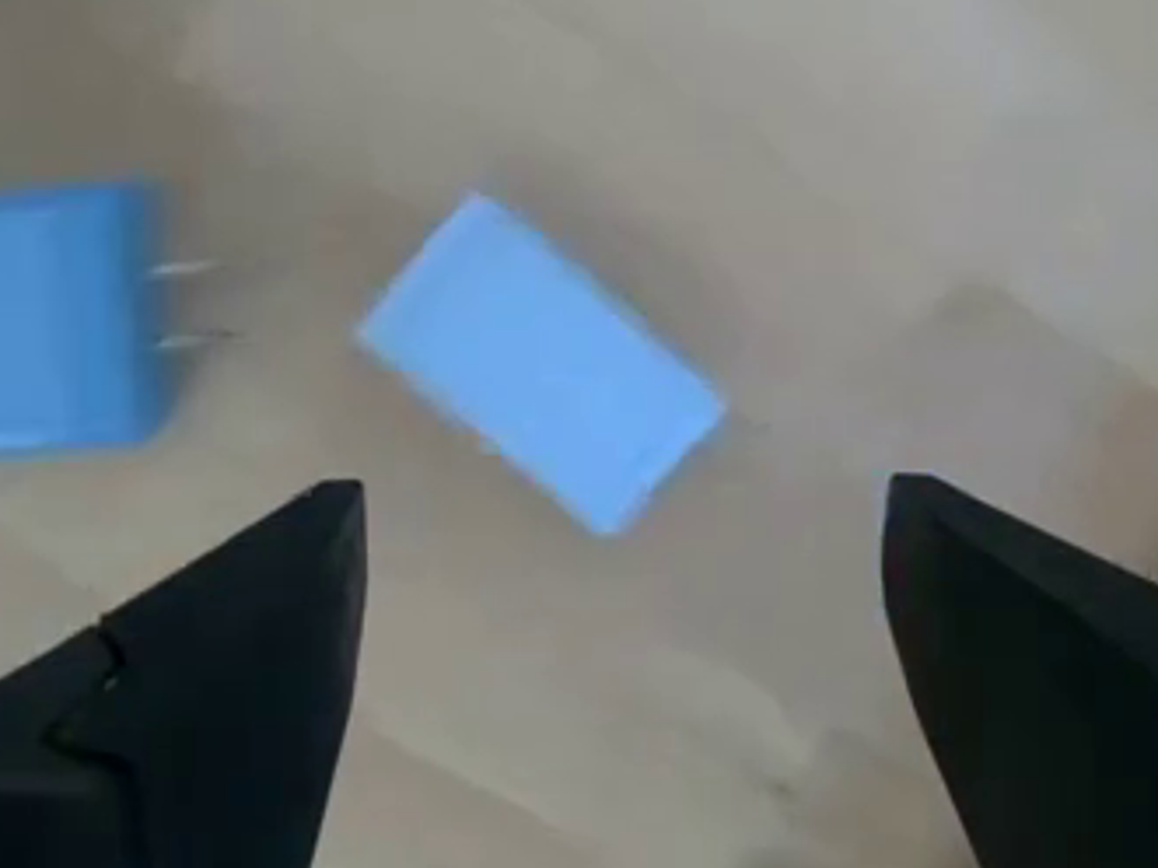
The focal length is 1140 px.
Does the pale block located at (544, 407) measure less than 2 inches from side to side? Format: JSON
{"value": true}
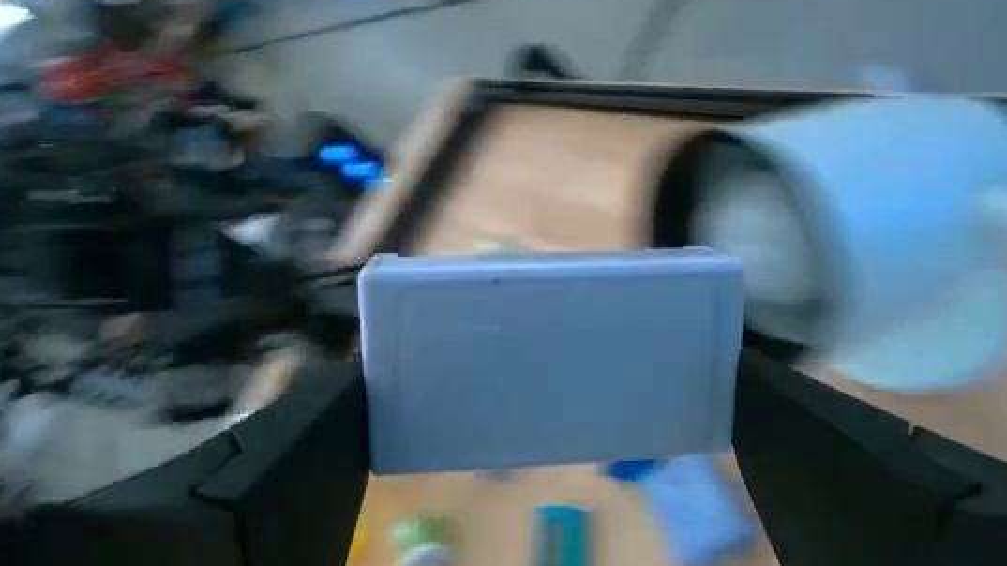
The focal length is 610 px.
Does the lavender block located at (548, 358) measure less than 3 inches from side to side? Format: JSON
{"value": true}
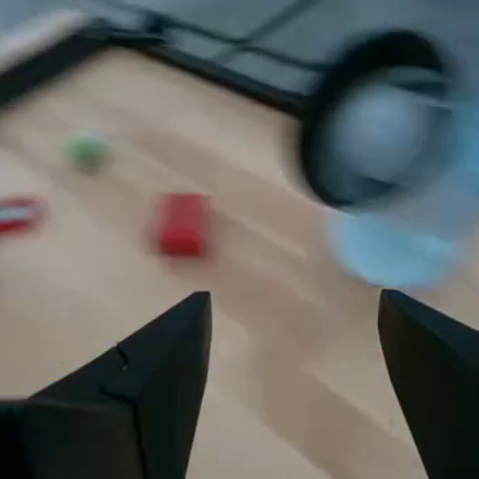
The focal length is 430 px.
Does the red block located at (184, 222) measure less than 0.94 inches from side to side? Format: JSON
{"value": false}
